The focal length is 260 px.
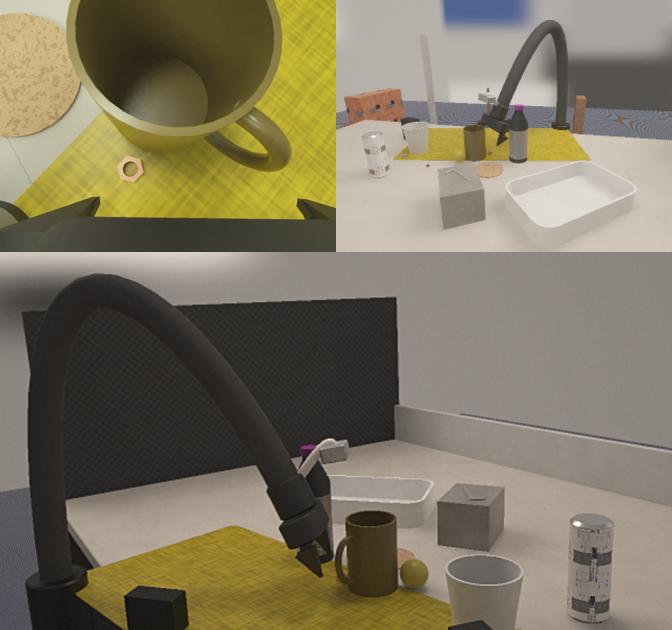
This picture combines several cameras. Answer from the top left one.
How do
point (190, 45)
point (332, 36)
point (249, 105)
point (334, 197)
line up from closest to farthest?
point (249, 105)
point (190, 45)
point (334, 197)
point (332, 36)

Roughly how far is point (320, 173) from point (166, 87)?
0.133 meters

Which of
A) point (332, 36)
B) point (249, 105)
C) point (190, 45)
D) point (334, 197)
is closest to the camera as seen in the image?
point (249, 105)

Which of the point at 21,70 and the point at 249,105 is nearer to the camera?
the point at 249,105

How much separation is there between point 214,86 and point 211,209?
0.087 m

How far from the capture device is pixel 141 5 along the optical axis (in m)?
0.130

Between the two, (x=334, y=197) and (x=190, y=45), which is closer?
(x=190, y=45)

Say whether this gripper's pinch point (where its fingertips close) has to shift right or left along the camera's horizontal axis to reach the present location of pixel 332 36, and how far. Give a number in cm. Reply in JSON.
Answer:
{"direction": "right", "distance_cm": 12.0}

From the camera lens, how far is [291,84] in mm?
207

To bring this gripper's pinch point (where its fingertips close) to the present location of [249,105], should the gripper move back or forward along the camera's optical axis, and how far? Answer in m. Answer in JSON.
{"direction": "back", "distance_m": 0.058}

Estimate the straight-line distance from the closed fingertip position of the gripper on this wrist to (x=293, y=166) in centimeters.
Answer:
9.3

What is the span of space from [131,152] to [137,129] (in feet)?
0.347

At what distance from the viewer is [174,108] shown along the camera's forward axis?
19.2 centimetres

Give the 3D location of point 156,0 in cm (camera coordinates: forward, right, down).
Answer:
(13.0, -0.6, -6.2)

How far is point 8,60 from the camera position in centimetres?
19.0

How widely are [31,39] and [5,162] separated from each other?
0.090 meters

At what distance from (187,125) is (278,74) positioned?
85mm

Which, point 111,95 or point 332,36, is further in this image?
point 332,36

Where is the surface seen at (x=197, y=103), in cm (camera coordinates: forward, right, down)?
(19.4, 2.2, -1.7)

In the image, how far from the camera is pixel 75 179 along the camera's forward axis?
0.601 feet

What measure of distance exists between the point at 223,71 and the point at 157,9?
50mm

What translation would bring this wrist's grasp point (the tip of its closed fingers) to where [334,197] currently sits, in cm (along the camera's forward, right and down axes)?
(4.9, 10.8, 1.1)

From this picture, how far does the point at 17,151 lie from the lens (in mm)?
184

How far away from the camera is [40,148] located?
18.6 cm

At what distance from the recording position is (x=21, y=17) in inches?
7.69

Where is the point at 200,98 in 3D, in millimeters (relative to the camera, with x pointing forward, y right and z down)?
(195, 24, -20)

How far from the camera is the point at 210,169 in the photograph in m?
0.192
